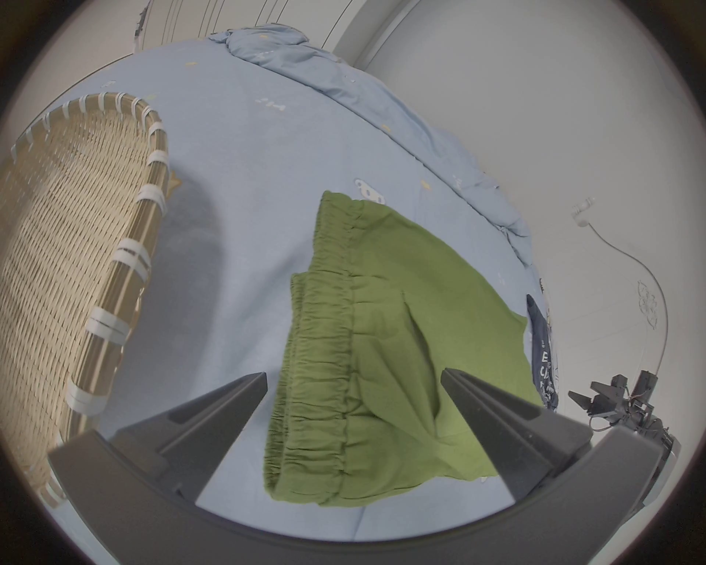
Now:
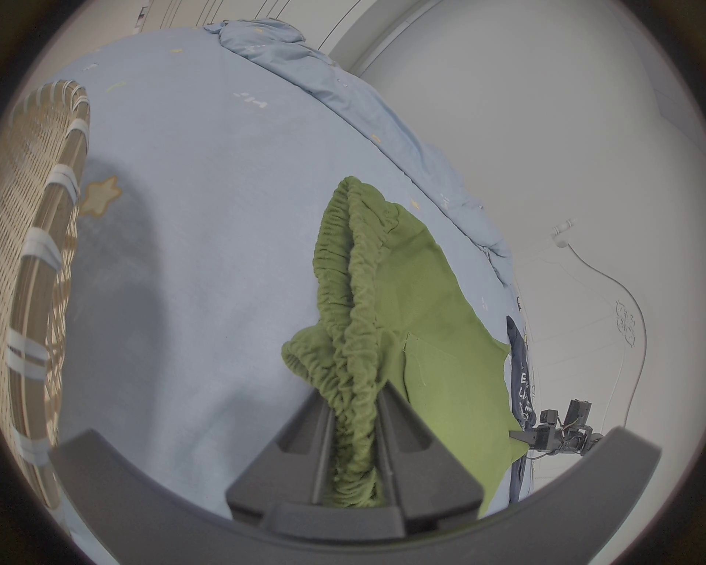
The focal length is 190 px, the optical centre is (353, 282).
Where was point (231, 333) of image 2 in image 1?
[277, 279]
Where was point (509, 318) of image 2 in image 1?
[529, 296]
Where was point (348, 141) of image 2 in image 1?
[360, 132]
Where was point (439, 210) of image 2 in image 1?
[452, 191]
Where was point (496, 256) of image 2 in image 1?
[515, 236]
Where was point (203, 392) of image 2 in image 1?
[254, 322]
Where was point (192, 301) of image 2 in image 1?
[247, 256]
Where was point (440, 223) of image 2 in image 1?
[453, 203]
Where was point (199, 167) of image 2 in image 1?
[240, 163]
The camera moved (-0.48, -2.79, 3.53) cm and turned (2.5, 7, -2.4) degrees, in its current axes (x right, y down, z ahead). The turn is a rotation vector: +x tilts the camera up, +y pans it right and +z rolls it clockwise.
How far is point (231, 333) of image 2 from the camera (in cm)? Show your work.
Match in image 1: (277, 279)
Lens distortion: too large to triangulate
Depth by eye: about 9.4 cm
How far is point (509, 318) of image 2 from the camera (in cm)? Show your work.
Match in image 1: (529, 296)
Lens distortion: too large to triangulate
Depth by eye: about 53.4 cm
